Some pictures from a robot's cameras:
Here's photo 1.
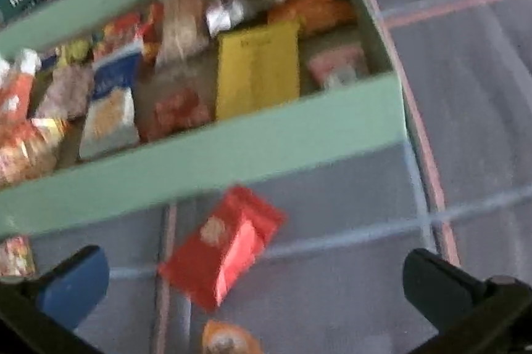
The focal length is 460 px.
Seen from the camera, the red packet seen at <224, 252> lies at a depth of 24.4cm.
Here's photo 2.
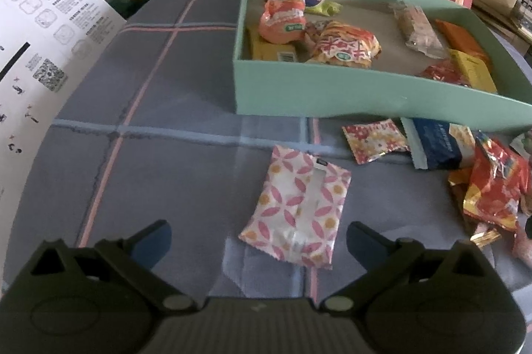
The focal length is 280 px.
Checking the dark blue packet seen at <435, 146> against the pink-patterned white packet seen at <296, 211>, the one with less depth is the pink-patterned white packet.
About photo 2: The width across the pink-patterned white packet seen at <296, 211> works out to 5.7cm.
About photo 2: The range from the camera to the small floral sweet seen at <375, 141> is 21.0cm.
